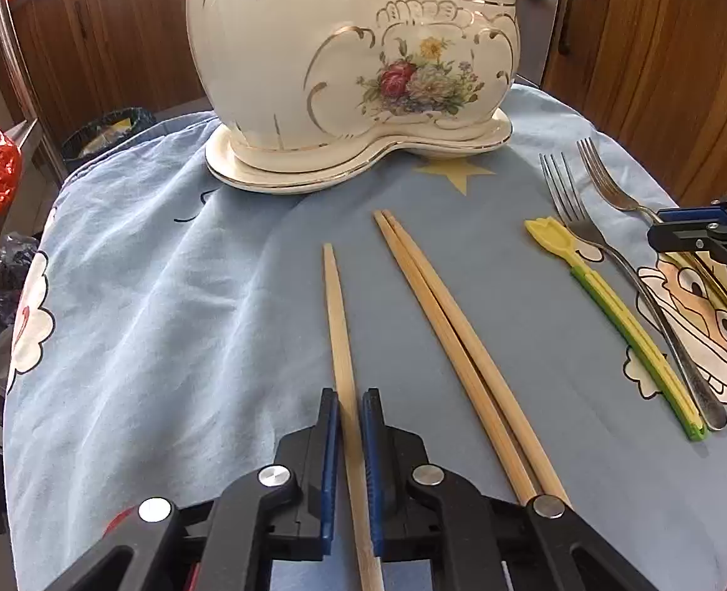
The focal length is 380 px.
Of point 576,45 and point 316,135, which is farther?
point 576,45

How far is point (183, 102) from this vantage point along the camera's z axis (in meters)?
1.213

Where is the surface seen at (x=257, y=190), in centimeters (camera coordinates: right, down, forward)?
(-4.8, -4.9, 16.9)

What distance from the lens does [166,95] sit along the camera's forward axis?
1151 millimetres

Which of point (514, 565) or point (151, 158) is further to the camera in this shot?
point (151, 158)

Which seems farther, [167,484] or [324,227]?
[324,227]

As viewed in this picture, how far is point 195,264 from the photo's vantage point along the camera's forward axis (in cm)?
15.2

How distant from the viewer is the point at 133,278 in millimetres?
151

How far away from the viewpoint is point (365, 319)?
14.6 centimetres

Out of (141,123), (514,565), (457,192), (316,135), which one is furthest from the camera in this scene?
(141,123)

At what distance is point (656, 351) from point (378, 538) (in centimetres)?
14.8

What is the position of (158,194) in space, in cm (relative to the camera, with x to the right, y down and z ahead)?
(-11.2, -5.7, 18.5)

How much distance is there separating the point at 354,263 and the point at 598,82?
0.557 m

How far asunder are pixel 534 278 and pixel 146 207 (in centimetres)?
19.5

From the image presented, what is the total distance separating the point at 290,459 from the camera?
0.086 m

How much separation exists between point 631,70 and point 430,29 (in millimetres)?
473

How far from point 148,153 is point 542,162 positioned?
260mm

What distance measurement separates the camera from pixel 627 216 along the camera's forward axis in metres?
0.203

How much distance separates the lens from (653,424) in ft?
0.393

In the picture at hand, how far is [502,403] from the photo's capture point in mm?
124

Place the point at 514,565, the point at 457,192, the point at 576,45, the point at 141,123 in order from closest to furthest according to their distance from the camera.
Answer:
the point at 514,565
the point at 457,192
the point at 576,45
the point at 141,123

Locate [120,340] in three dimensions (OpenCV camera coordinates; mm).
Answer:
(-99, 17, 133)

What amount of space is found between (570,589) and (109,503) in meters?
0.125
